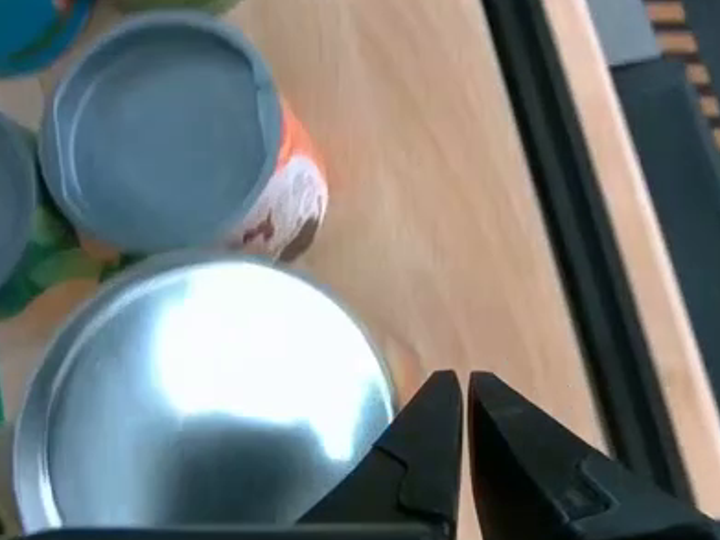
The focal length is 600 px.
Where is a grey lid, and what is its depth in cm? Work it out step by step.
Position in the image: (209, 408)
Endpoints: (29, 393), (390, 383)
Span in pixels = √((390 − 29)² + (393 − 383)²) = 361 px
Actual span ≈ 6.7 cm
Depth = focal length × actual span ÷ span in pixels = 600 × 6.7 ÷ 361 = 11.1 cm
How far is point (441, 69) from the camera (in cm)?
20.9
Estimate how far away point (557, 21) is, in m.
0.241
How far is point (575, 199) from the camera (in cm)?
22.9
